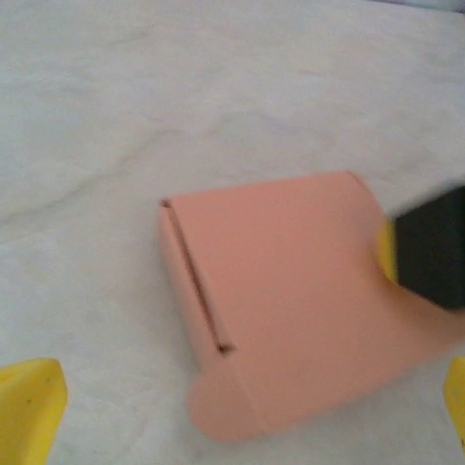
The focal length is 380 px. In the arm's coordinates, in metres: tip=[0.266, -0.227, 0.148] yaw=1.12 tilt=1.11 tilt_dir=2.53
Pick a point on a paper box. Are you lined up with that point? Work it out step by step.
Paper box: pixel (286, 281)
Spot straight below the gripper: (178, 447)
Gap right in the picture: about 0.043 m
Gap up in the picture: about 0.074 m
Picture right, in the arm's axes = (cos(yaw), sin(yaw)) = (cos(1.12), sin(1.12)) = (0.436, 0.900)
Picture up, in the arm's axes = (-sin(yaw), cos(yaw)) = (-0.900, 0.436)
Move = gap right * picture right + gap up * picture up = 0.043 * (0.436, 0.900) + 0.074 * (-0.900, 0.436) = (-0.048, 0.071) m
Goal = tip + move = (0.266, -0.227) + (-0.048, 0.071) = (0.218, -0.156) m
Length of the move = sqrt((-0.048)^2 + 0.071^2) = 0.086 m
Lined up (within 0.02 m)? 0.086 >= 0.02, so no
